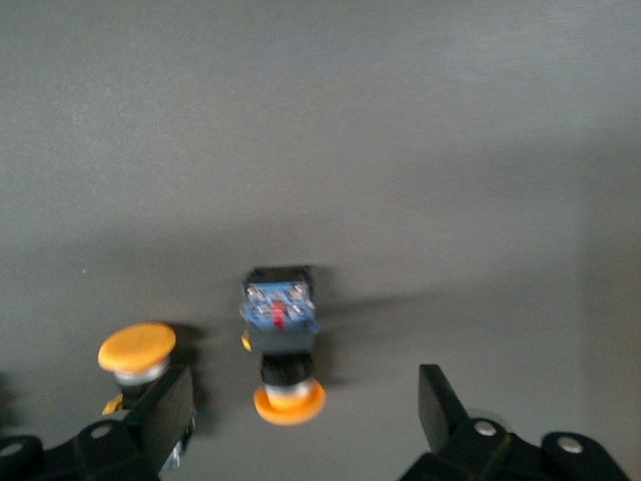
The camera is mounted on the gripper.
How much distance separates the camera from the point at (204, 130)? 20.0 centimetres.
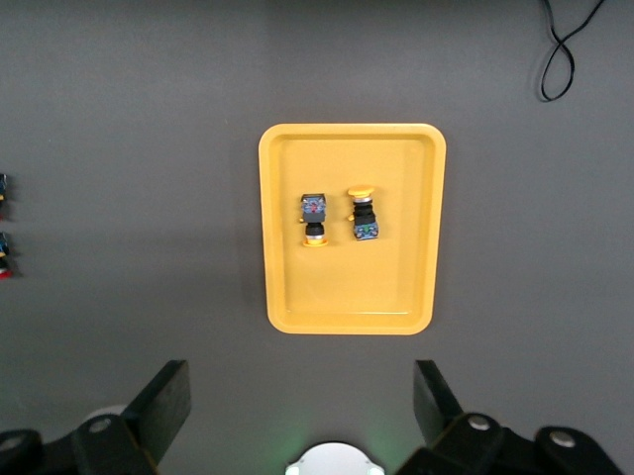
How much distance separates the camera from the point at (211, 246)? 62.7 centimetres.
